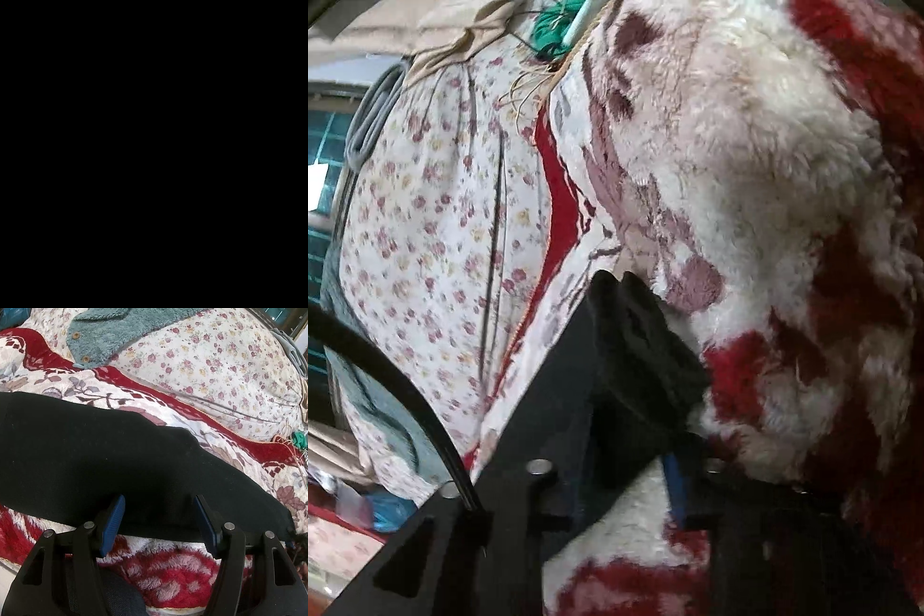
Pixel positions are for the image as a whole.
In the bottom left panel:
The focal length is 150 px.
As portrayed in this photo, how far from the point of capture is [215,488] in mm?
163

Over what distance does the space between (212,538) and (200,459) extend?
0.387ft

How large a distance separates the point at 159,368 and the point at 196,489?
1.296ft

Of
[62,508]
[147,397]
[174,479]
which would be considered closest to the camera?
[62,508]

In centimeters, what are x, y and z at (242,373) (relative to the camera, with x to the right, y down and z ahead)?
(34.7, -35.2, 41.5)

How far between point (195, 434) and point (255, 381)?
1.498 ft

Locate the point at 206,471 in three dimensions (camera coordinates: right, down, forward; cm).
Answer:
(6.5, 1.1, 17.1)

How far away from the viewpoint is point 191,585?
12.1 centimetres

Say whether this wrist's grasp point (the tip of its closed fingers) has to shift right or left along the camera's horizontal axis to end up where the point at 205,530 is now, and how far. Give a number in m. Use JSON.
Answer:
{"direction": "right", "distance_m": 0.029}

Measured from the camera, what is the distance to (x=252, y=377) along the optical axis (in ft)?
1.381

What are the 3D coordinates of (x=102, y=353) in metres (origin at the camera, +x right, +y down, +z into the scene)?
(-0.157, -0.323, 0.326)

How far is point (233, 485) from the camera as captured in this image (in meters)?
0.177

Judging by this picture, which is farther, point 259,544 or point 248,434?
point 248,434

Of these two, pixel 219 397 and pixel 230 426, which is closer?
pixel 219 397

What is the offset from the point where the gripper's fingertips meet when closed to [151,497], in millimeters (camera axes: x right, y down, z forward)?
(-6, -3, 1)

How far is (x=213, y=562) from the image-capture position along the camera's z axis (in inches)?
5.57

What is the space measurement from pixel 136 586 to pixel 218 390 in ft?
1.770

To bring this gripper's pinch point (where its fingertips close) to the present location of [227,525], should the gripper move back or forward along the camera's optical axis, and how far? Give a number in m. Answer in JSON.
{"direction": "back", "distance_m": 0.057}

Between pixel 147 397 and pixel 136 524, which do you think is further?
pixel 147 397

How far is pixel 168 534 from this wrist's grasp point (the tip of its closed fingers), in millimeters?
39

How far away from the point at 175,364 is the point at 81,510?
1.503 ft

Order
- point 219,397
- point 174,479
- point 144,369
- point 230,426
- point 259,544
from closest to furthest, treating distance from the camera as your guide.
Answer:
point 259,544, point 174,479, point 144,369, point 219,397, point 230,426

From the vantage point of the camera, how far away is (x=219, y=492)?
6.38 inches

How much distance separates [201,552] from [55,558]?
15.7 centimetres

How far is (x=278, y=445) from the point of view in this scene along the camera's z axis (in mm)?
452

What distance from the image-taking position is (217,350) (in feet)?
1.219

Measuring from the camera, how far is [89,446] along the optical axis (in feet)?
0.416
